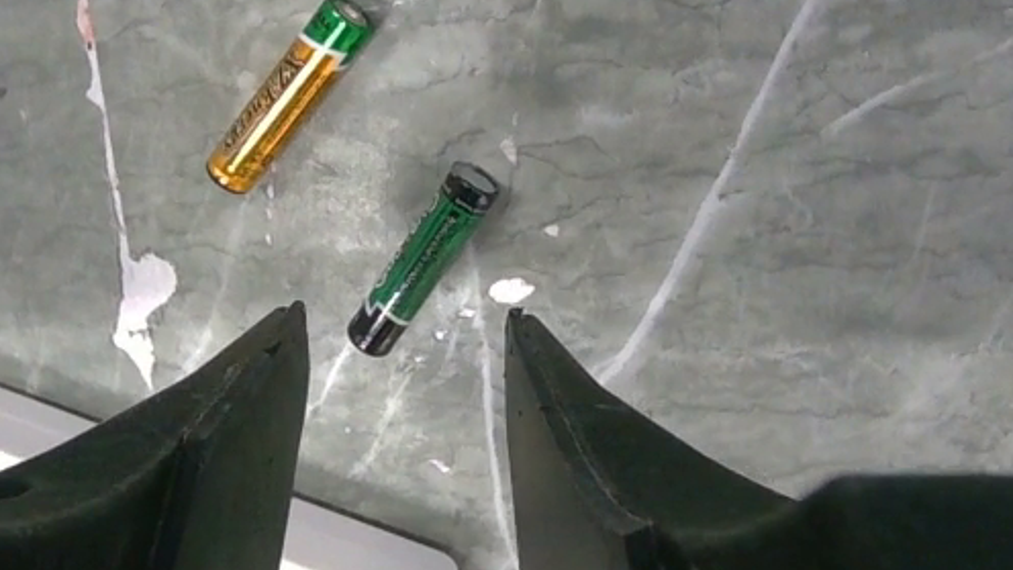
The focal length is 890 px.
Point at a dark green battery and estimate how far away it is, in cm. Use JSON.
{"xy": [442, 233], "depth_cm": 16.2}
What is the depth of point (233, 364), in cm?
11.5
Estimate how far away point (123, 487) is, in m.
0.075
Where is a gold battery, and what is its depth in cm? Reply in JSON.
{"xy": [333, 37], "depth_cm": 15.3}
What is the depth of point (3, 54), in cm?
18.1
